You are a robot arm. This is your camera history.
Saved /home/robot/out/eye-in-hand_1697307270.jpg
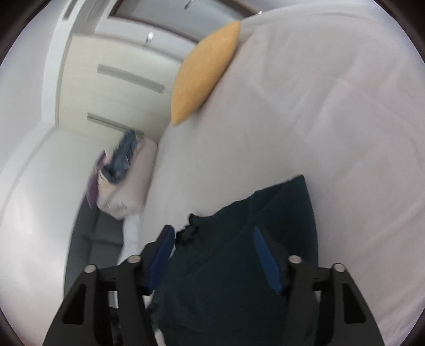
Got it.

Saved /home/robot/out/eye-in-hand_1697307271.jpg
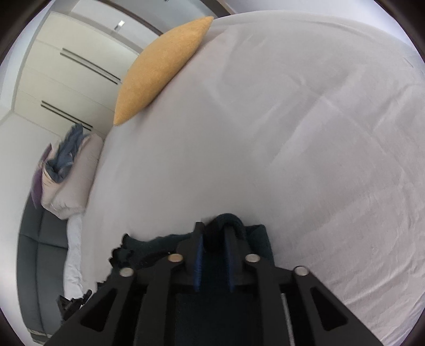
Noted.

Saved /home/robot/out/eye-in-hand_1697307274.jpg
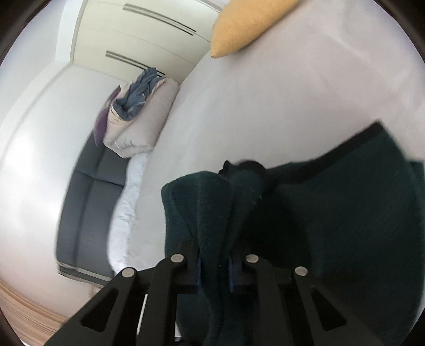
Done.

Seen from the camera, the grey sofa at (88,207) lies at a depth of 114.2 cm.
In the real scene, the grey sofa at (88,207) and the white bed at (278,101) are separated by 157.8 cm, point to point.
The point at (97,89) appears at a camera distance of 161.2 cm.
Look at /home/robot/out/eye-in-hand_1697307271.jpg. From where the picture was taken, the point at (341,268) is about 7.0 cm away.
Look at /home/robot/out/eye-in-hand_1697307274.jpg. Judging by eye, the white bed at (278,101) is 21.2 cm from the camera.
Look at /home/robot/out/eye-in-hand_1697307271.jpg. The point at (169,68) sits 38.6 cm from the camera.
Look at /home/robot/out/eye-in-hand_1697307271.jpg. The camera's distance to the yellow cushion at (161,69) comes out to 38.7 cm.
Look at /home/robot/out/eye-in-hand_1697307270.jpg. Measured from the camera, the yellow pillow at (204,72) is 45.0 cm away.
